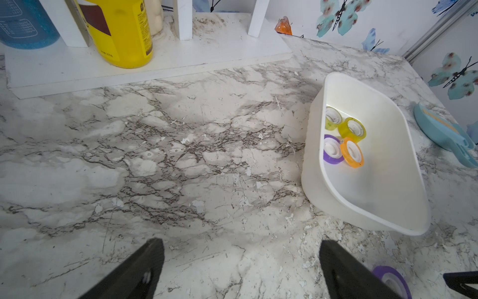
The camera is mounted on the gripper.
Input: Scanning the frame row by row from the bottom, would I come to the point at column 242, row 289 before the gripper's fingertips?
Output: Yes.
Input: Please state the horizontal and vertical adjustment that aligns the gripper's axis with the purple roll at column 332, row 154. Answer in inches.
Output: Right 6.2 inches, down 1.8 inches.
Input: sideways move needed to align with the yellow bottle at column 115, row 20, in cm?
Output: Left 14.4 centimetres.
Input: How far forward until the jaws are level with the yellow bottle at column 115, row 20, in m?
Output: 0.172 metres.
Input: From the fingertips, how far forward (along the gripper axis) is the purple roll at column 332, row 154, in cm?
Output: 19.4 centimetres.
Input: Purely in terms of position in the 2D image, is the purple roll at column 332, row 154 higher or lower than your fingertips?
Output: Higher.
